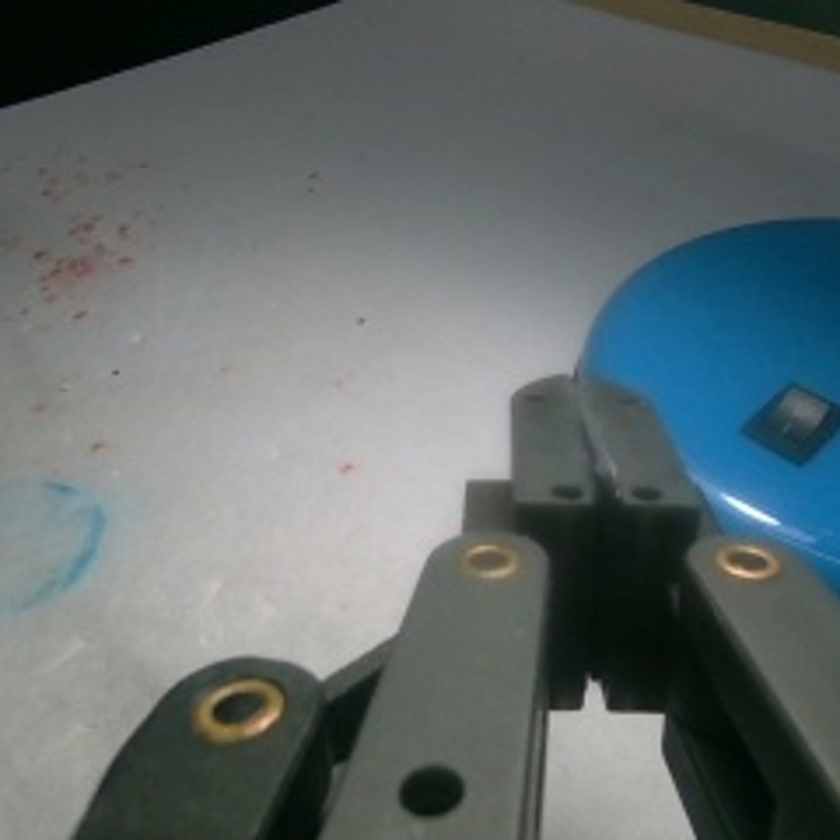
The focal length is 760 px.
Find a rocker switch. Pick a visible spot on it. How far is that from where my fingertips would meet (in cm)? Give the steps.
Where the fingertips would meet: pixel (573, 464), depth ~ 11.2 cm
Rocker switch: pixel (792, 421), depth ~ 16.6 cm
Forward = object depth - fingertip depth = 16.6 - 11.2 = 5.4 cm
Right of the fingertips ~ 5.2 cm
Down from the fingertips ~ -0.6 cm
Straight-line distance = sqrt(forward**2 + right**2 + down**2) = sqrt(5.4**2 + 5.2**2 + (-0.6)**2) = 7.5 cm
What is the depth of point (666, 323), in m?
0.195
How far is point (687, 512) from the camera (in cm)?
7.7
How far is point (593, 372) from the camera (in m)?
0.189
